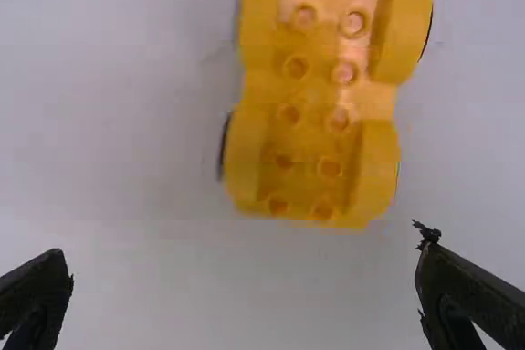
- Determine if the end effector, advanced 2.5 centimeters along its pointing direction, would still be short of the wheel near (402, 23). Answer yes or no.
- Yes
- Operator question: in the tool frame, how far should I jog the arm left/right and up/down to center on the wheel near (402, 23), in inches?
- Right: 1.9 inches, up: 2.2 inches
